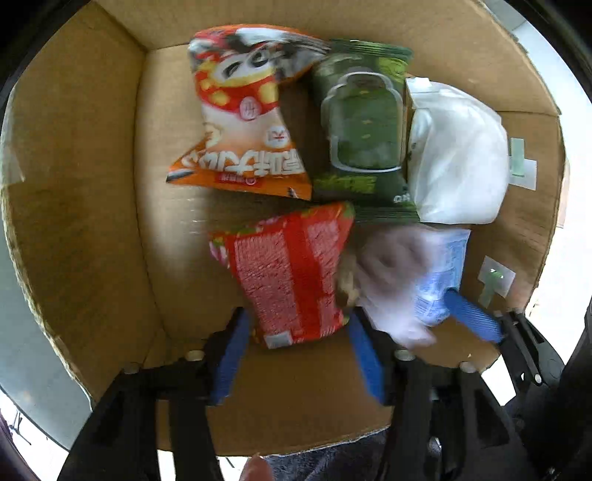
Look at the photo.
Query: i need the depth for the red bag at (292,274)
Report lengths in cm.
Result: approx. 14 cm
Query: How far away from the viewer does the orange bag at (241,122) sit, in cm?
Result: approx. 11 cm
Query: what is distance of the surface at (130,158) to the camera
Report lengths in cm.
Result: approx. 12 cm
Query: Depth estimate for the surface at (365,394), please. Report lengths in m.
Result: approx. 0.13 m
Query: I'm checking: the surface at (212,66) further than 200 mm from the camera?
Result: no
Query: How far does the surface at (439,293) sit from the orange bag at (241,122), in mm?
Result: approx. 193 mm
